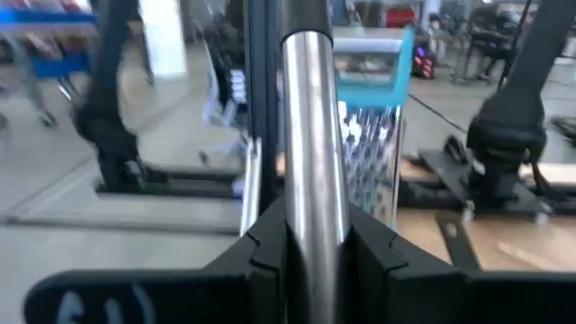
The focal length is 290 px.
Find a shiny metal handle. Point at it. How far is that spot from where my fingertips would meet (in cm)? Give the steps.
Where the fingertips would meet: pixel (315, 210), depth: about 10.9 cm
Shiny metal handle: pixel (317, 194), depth: about 8.0 cm
Ahead = object depth - fingertip depth = 8.0 - 10.9 = -2.9 cm
Right of the fingertips: about -0.2 cm
Down from the fingertips: about -0.9 cm
Total distance = sqrt(ahead^2 + right^2 + down^2) = sqrt((-2.9)^2 + (-0.2)^2 + (-0.9)^2) = 3.0 cm
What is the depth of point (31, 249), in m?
1.557
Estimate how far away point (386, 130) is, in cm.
29.3
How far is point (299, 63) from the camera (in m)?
0.093
